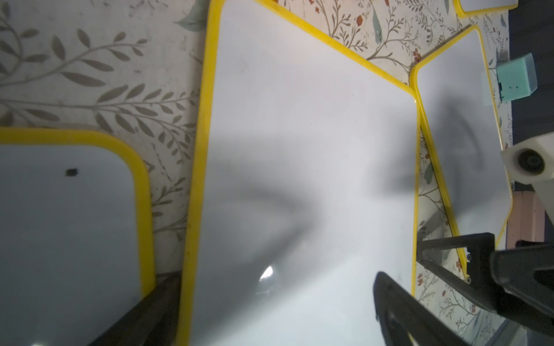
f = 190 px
Q: left or right of the jaws: the whiteboard located at 306,202
Return JSON.
A: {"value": "right"}
Q: left or right of the jaws: the board located at 78,249
Return JSON.
A: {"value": "left"}
Q: If I want the jaws centered on the whiteboard located at 306,202 vertically in the wrist view, how far up or down do I go, in cm? Return JSON. Use signs: + is up.
A: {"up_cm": 1.2}
Q: What depth would a depth sensor at the camera report for the whiteboard located at 306,202, in cm? Return JSON.
A: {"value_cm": 13.0}
Q: wrist camera vertical offset from the gripper's centerline to the board located at 78,249
Report lengths in cm. Return JSON. Use signs: + is up.
A: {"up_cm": 2.6}
